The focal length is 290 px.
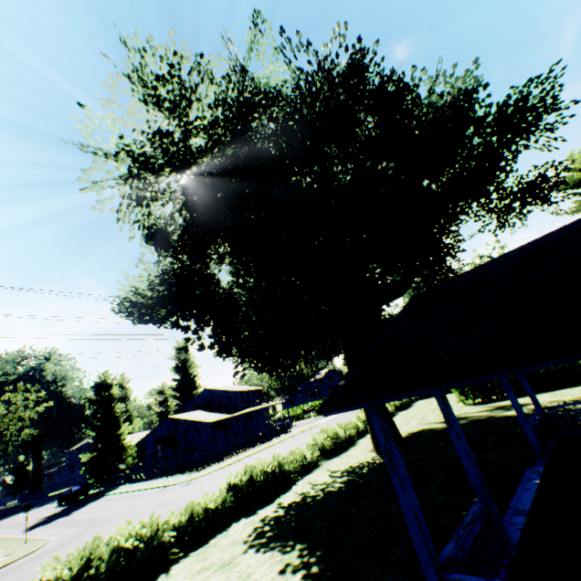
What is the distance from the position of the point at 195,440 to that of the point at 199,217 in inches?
1463

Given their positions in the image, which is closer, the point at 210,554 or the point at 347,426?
the point at 210,554

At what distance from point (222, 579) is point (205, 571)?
3.59 feet

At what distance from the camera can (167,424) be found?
137 ft

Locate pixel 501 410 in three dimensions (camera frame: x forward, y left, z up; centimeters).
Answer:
(1752, -1263, -719)

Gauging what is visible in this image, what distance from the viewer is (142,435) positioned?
198 feet

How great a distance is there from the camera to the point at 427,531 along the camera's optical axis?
4.23m

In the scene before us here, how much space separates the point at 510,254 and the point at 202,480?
1043 inches

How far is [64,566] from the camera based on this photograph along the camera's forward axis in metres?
8.94

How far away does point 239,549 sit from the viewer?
9.50 meters

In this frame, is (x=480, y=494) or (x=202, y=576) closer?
(x=480, y=494)

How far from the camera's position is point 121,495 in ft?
96.0

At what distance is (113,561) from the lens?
359 inches

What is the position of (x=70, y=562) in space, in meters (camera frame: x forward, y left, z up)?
(8.99, 6.76, -8.35)

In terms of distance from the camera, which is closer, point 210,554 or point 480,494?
point 480,494

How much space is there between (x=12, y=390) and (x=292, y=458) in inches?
2790

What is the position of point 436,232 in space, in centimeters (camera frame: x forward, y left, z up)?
(2181, -1084, 432)

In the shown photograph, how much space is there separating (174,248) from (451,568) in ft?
48.1

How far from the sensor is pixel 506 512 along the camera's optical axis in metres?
7.02

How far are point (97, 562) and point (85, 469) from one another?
40.4 meters

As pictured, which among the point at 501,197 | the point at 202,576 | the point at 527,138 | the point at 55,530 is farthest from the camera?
the point at 55,530

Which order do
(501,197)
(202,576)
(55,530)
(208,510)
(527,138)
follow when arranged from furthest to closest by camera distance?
(55,530) > (501,197) > (527,138) > (208,510) > (202,576)

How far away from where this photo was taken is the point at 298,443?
28730 mm
